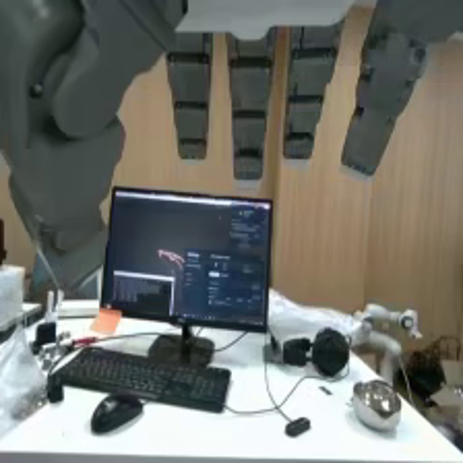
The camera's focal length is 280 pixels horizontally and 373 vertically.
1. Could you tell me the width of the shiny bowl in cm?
From the image, the width of the shiny bowl is estimated at 9.6 centimeters.
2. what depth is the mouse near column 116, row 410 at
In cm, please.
The camera is separated from the mouse near column 116, row 410 by 58.2 centimeters.
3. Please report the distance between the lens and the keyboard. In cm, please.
Along the camera's viewing axis, the keyboard is 73.2 centimeters out.
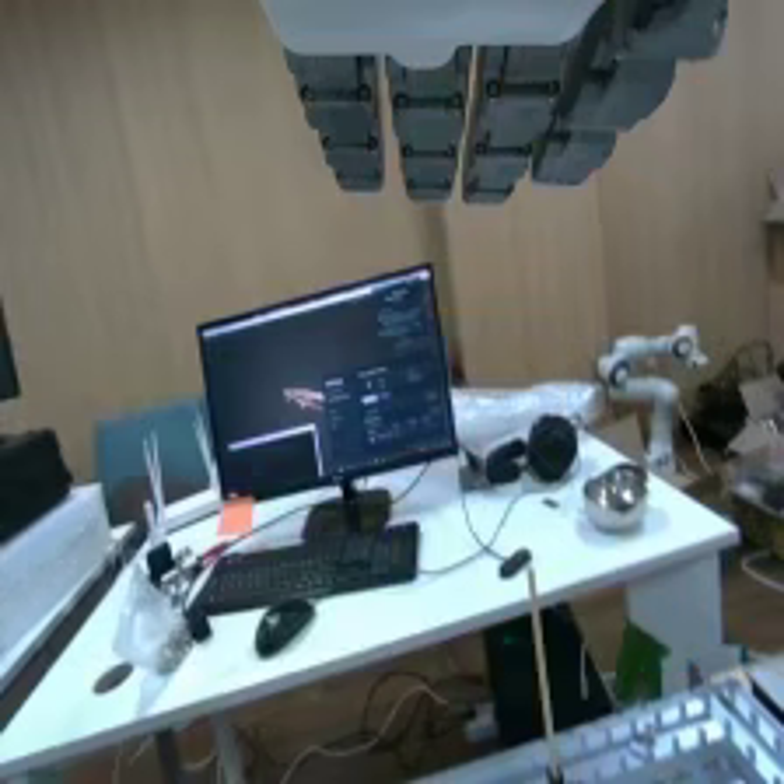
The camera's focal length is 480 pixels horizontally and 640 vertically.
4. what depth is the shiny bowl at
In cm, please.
The camera is separated from the shiny bowl by 86.1 centimeters.
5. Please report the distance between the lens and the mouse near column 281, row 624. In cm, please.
Along the camera's viewing axis, the mouse near column 281, row 624 is 78.3 centimeters out.
